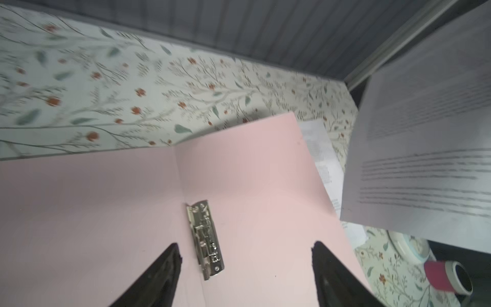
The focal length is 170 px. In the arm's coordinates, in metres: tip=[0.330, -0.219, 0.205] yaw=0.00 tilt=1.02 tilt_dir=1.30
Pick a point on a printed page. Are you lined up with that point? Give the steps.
Printed page: pixel (418, 177)
Going straight down, the gripper lands at: (191, 255)
Gap right in the image ≈ 0.195 m
Gap up in the image ≈ 0.064 m
Image right, in the arm's axes = (cos(yaw), sin(yaw)) = (cos(0.00), sin(0.00)) = (1.000, 0.000)
Image up, in the arm's axes = (-sin(yaw), cos(yaw)) = (0.000, 1.000)
Move = gap right × image right + gap up × image up = 0.195 × (1.000, 0.000) + 0.064 × (0.000, 1.000) = (0.195, 0.064) m
Goal = tip + move = (0.330, -0.219) + (0.195, 0.064) = (0.525, -0.155) m
Distance to move = √(0.195² + 0.064²) = 0.205 m
Lined up (within 0.02 m)? 0.205 ≥ 0.02, so no
